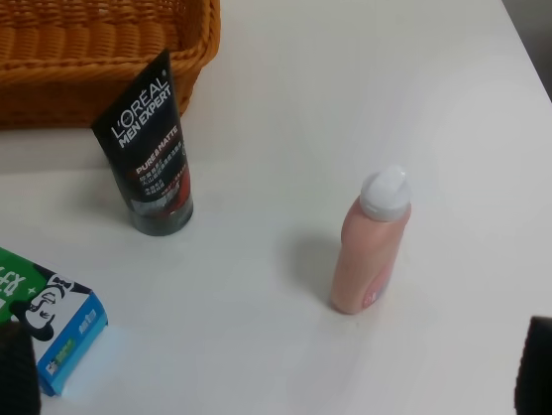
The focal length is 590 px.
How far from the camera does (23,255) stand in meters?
0.43

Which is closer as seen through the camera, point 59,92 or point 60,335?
point 60,335

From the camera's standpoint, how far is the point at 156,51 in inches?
21.58

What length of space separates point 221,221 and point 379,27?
0.28 meters

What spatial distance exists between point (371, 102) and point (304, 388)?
269mm

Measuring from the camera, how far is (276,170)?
487mm

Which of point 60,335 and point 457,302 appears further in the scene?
point 457,302

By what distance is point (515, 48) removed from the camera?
58.2 cm

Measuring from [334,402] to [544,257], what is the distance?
0.19m

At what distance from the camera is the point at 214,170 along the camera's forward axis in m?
0.49

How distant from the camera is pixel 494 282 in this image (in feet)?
1.40

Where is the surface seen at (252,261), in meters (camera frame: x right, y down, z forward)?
(-0.017, 0.039, 0.434)

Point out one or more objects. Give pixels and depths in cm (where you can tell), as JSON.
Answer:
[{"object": "basket", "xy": [79, 59]}, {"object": "tube", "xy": [149, 147], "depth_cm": 38.0}]

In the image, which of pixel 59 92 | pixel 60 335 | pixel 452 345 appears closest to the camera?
pixel 60 335

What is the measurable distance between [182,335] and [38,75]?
8.15 inches

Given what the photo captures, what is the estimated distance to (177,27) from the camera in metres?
0.56

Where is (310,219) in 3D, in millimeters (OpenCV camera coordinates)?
(27, 9, 457)

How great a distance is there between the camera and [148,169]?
0.39 m
